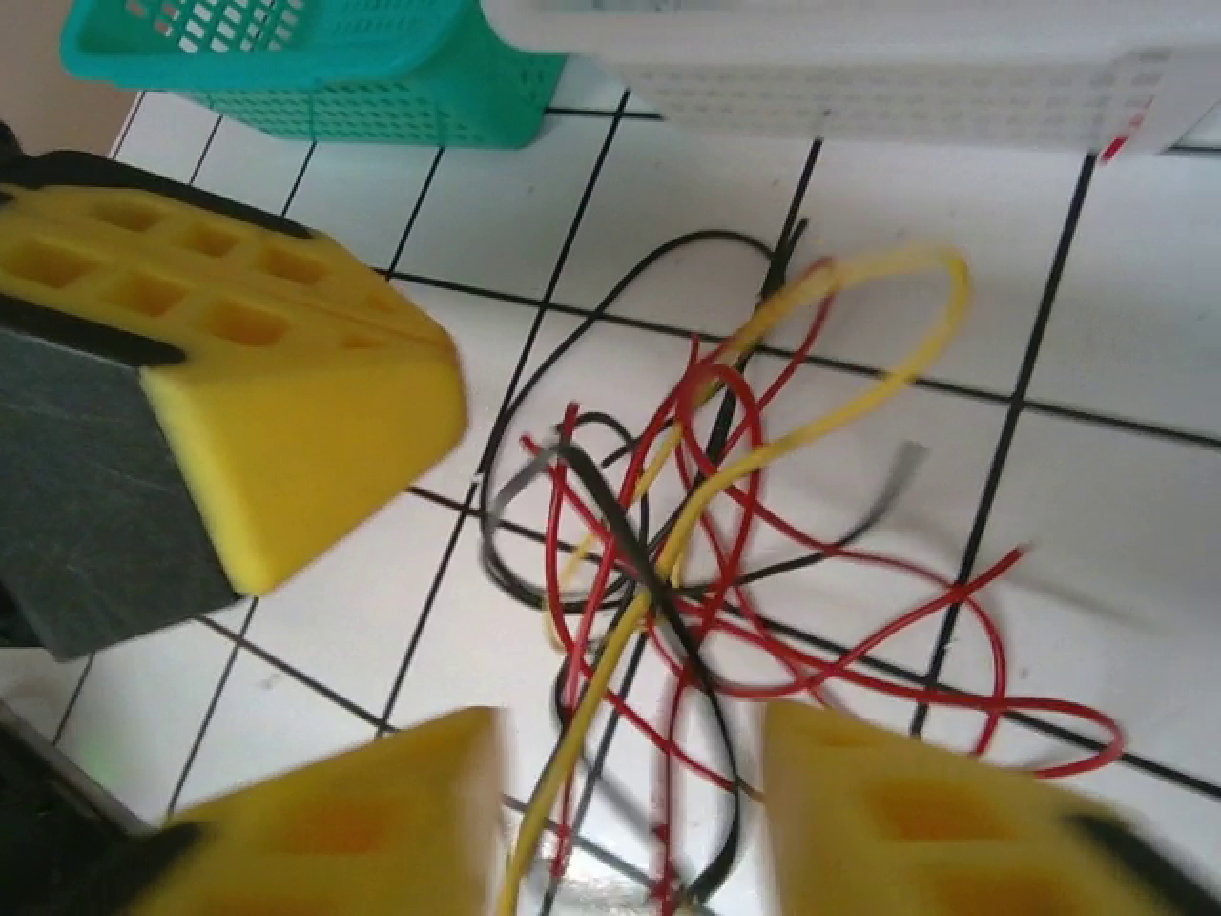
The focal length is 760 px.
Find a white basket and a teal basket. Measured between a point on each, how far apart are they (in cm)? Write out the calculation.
White basket: at (748, 48), depth ~ 21.3 cm
Teal basket: at (378, 71), depth ~ 27.6 cm
Difference across the image ~ 12.8 cm
Depth difference = 27.6 - 21.3 = 6.3 cm
Total distance = sqrt(difference across the image**2 + depth difference**2) = sqrt(12.8**2 + 6.3**2) = 14.3 cm
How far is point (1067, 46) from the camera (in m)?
0.176
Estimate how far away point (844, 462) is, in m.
0.275
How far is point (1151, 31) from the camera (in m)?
0.168
